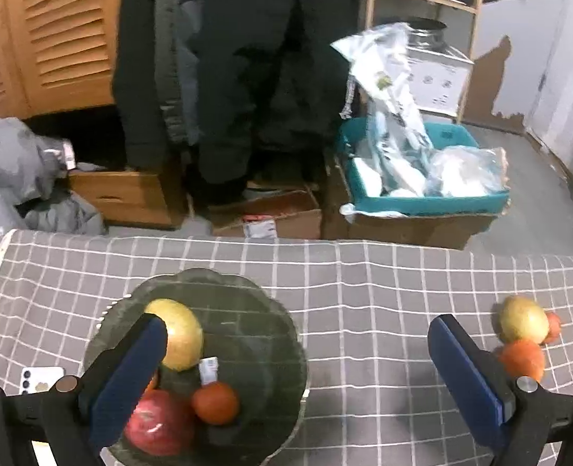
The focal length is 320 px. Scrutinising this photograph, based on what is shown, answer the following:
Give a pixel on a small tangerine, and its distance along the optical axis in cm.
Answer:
[215,403], 26.6 cm

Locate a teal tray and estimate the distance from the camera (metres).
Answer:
(423, 194), 0.598 metres

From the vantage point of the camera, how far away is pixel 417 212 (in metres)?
0.563

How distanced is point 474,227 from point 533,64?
147.5 cm

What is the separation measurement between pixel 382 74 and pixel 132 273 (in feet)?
1.656

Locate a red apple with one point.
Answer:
[158,421]

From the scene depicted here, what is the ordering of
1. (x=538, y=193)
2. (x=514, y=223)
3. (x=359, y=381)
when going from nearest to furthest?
(x=359, y=381) → (x=514, y=223) → (x=538, y=193)

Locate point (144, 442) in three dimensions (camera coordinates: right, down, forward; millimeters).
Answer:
(-129, 189, 222)

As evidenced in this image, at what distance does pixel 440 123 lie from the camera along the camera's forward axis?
716 mm

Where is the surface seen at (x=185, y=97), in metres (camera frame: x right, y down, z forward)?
(-0.184, -0.244, 0.521)

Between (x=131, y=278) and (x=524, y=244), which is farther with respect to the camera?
(x=524, y=244)

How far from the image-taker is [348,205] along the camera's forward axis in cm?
58.1

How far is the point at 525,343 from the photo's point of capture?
0.281 meters

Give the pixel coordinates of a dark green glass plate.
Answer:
(259,331)

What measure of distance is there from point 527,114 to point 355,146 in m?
1.601

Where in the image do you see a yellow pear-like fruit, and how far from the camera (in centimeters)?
(177, 333), 29.5 centimeters

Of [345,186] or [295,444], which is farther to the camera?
[345,186]

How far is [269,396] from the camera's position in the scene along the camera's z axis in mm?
304

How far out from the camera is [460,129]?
709 mm

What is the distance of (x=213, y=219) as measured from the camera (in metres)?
0.837

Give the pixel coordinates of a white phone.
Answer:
(40, 380)

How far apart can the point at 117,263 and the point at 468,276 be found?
1.621 feet

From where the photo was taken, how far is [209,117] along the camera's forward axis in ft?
1.711
